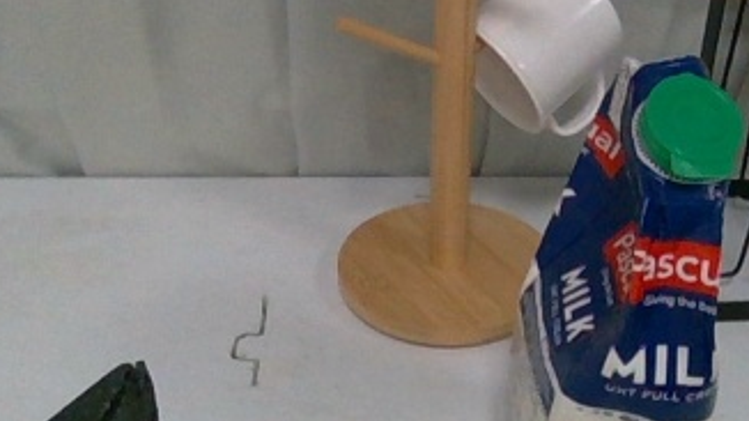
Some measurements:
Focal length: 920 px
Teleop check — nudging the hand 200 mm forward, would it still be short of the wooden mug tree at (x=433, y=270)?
Yes
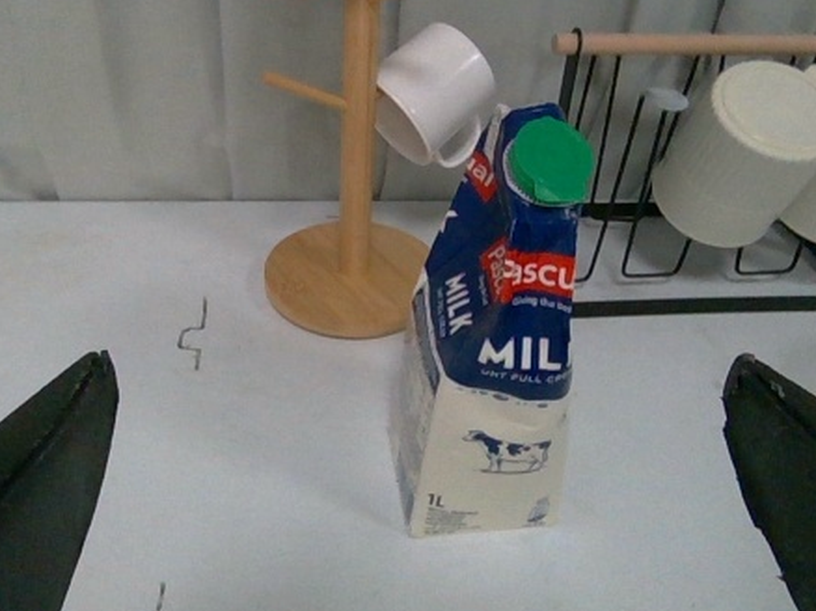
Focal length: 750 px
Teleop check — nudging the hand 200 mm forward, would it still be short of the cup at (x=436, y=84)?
Yes
